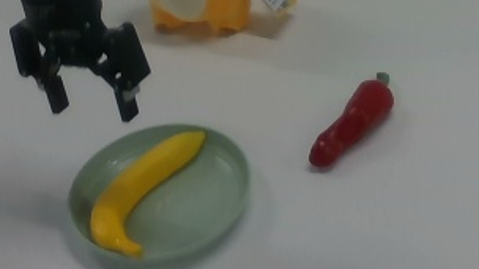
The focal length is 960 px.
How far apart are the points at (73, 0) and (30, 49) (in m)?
0.114
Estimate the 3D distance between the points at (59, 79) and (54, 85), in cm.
0.9
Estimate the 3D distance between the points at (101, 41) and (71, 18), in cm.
4.0
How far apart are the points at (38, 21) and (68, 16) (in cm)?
3.0
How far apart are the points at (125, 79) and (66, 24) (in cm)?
7.7
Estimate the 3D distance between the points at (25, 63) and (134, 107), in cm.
12.8
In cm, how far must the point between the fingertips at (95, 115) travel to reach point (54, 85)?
5.4
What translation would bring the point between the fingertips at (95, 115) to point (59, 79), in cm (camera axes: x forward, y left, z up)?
1.5, 4.0, 3.6
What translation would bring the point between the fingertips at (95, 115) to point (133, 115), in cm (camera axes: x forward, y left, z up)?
-3.8, -4.3, 0.4
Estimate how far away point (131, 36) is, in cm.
91.8
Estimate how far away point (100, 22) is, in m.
0.926
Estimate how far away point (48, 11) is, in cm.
89.7
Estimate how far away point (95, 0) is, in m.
0.921
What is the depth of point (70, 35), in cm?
93.2
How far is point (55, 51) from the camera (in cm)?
94.1
